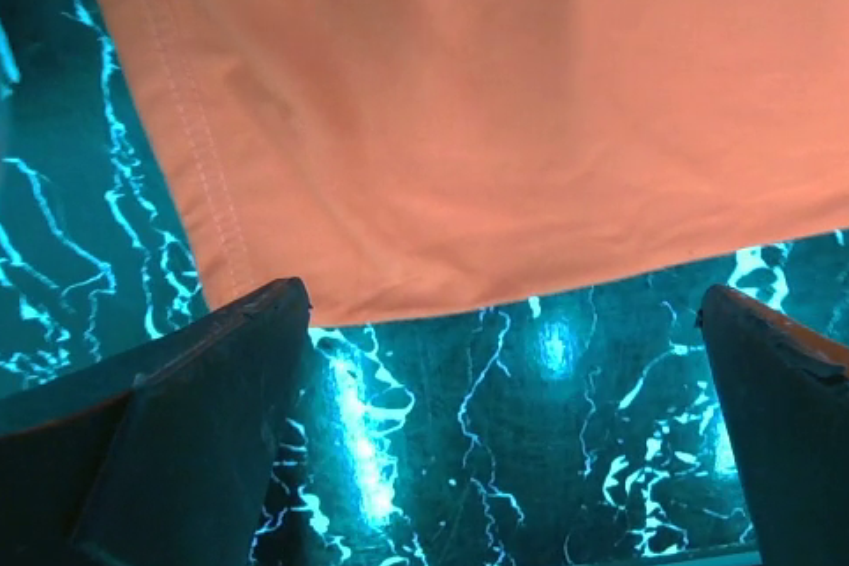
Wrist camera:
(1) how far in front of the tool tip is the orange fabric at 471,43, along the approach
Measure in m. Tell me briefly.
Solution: About 0.090 metres.
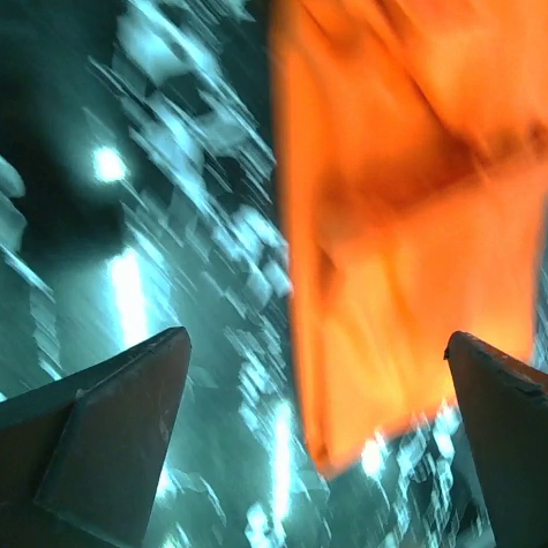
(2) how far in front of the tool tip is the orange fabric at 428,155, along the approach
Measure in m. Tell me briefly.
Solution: About 0.125 metres.
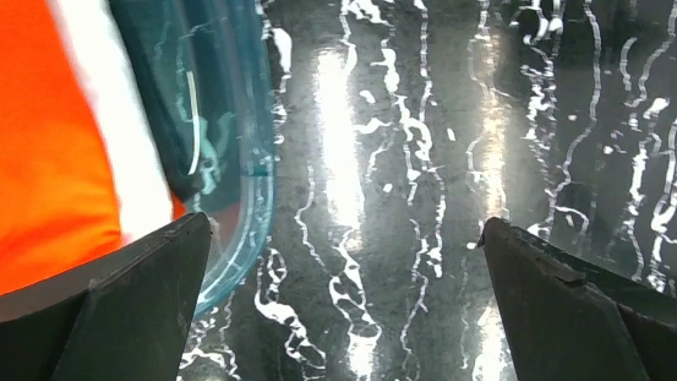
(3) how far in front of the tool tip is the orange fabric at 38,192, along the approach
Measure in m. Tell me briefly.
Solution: About 0.052 metres.
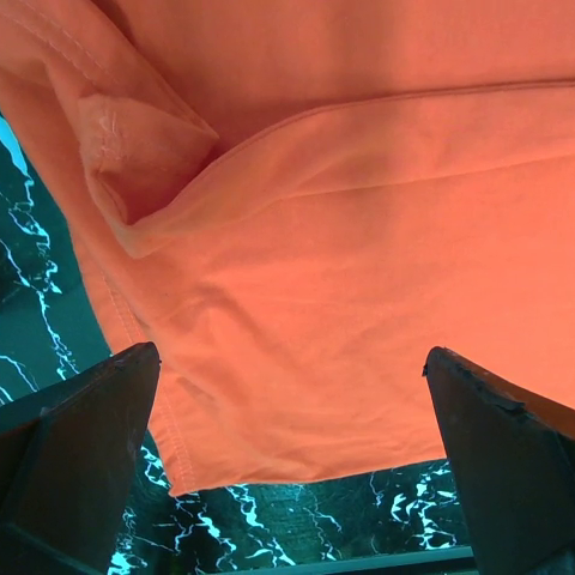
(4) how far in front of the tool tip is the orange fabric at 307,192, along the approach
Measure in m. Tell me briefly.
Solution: About 0.074 metres.
